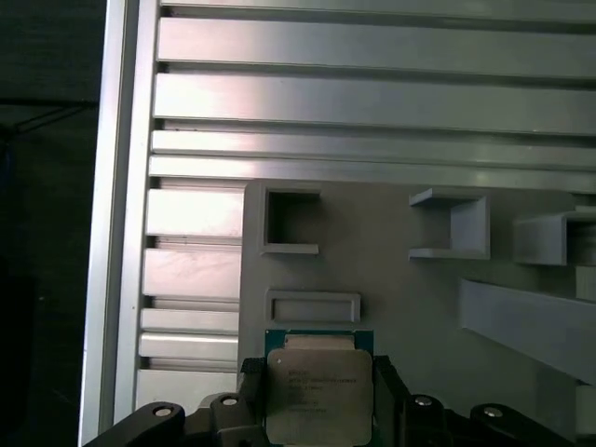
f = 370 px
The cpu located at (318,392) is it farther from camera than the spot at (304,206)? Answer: no
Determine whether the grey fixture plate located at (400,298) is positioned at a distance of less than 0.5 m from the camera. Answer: yes
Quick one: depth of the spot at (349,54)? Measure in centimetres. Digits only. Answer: 25.2
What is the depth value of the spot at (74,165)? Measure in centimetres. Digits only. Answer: 111.5
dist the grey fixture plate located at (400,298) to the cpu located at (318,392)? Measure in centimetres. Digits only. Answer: 11.0
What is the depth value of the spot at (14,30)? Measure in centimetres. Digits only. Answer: 115.7
